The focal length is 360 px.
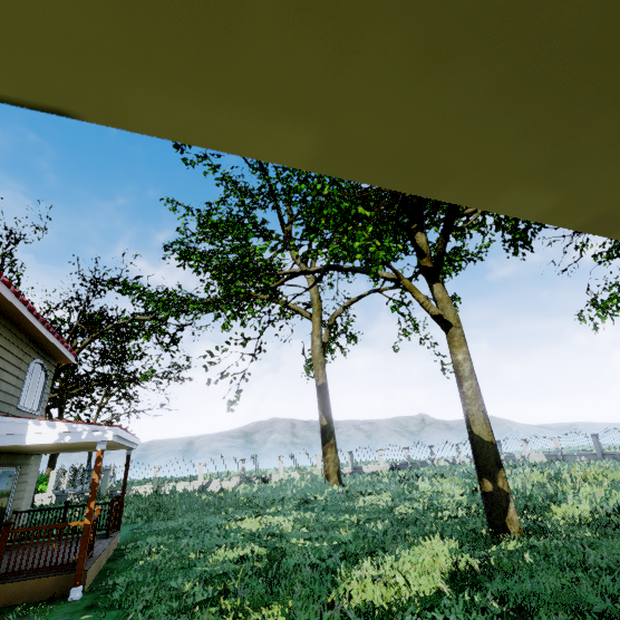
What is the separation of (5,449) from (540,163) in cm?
1228

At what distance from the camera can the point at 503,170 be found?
0.78 meters

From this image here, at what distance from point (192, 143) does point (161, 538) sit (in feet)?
50.1

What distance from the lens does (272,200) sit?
108ft

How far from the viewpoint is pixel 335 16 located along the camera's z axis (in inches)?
19.1

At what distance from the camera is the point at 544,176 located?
803 millimetres

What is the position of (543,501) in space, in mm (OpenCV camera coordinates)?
(8708, 7051, 13096)

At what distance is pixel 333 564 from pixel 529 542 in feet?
15.0

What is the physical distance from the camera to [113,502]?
38.0ft

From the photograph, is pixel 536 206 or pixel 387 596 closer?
pixel 536 206

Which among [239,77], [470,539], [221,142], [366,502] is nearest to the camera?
[239,77]

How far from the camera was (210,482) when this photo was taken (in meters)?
28.9

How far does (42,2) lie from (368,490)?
2230 centimetres

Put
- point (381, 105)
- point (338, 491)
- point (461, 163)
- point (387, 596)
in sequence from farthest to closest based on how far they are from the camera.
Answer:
point (338, 491), point (387, 596), point (461, 163), point (381, 105)

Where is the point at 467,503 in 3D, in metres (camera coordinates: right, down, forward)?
(6.51, 7.87, 14.62)

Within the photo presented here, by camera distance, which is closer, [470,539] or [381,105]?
[381,105]

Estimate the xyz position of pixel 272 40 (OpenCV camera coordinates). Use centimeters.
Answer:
(-5, -40, 51)

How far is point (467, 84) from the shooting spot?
0.58 m

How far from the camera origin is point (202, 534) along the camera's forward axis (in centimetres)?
1284

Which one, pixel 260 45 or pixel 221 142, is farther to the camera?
pixel 221 142

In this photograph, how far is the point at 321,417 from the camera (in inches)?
972

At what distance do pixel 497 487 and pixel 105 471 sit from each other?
1072 inches

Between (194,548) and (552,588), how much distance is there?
9241 mm
